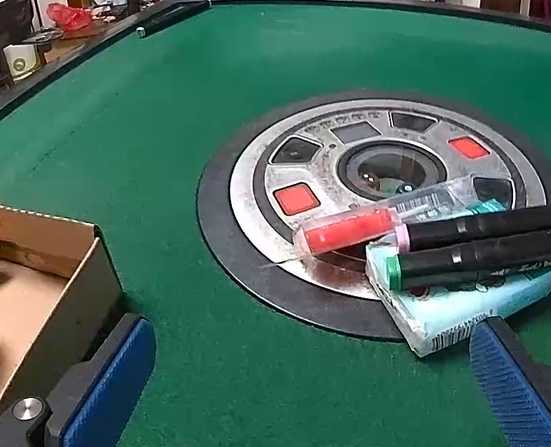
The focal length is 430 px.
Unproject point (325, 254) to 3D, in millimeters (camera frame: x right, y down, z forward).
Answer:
(24, 15, 208)

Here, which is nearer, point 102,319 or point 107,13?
point 102,319

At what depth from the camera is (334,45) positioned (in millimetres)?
428

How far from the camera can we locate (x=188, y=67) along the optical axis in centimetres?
41.6

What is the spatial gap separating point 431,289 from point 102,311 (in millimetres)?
143

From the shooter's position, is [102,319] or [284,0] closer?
[102,319]

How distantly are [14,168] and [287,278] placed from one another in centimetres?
25.3

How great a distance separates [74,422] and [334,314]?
12.8 centimetres

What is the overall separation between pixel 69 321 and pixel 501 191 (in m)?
0.23

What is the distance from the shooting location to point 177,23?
21.92 inches

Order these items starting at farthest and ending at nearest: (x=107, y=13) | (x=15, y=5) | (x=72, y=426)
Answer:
(x=107, y=13) > (x=15, y=5) > (x=72, y=426)

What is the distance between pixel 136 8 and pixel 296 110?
0.83 metres

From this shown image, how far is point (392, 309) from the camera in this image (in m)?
0.17

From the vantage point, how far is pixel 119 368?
0.301 ft

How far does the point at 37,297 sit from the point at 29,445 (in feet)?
0.51

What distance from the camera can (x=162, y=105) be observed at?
35.4 centimetres

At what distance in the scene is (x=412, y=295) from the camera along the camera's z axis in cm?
16.7

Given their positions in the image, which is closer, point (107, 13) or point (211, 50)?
point (211, 50)

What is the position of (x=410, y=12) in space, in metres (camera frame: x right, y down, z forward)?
(0.183, -0.291, 0.522)

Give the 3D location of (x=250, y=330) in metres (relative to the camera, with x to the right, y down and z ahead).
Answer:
(-0.011, 0.046, 0.181)

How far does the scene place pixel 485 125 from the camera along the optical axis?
29.0cm

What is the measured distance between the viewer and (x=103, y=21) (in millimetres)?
2262

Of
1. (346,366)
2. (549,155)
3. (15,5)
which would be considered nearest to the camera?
(346,366)
